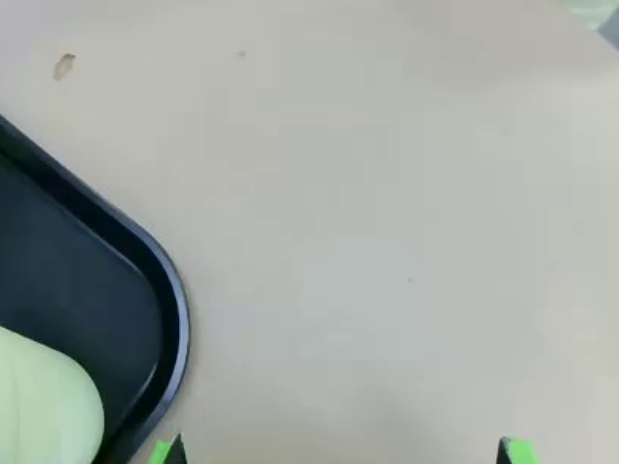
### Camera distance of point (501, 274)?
Close to 10.5in.

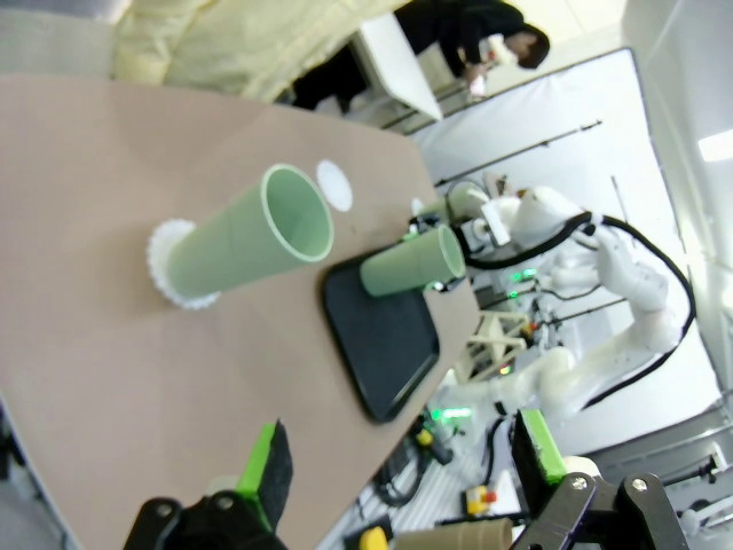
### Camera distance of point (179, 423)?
Close to 13.9in.

